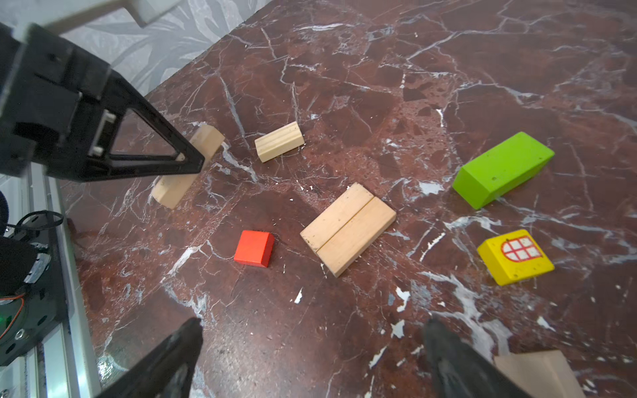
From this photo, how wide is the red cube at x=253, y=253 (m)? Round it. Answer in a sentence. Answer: Side to side, the width of the red cube at x=253, y=253 is about 0.03 meters.
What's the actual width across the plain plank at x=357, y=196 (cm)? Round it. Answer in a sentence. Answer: The physical width of the plain plank at x=357, y=196 comes out to 2 centimeters.
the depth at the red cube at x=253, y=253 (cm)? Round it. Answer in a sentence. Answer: The red cube at x=253, y=253 is at a depth of 22 centimeters.
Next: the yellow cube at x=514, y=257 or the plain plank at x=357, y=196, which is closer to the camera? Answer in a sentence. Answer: Looking at the yellow cube at x=514, y=257 and the plain plank at x=357, y=196, what sits nearer the lens is the yellow cube.
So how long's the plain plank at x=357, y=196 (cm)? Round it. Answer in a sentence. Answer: Tip to tip, the plain plank at x=357, y=196 measures about 8 centimeters.
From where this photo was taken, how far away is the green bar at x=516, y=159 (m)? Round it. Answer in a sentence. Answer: The camera is separated from the green bar at x=516, y=159 by 0.18 meters.
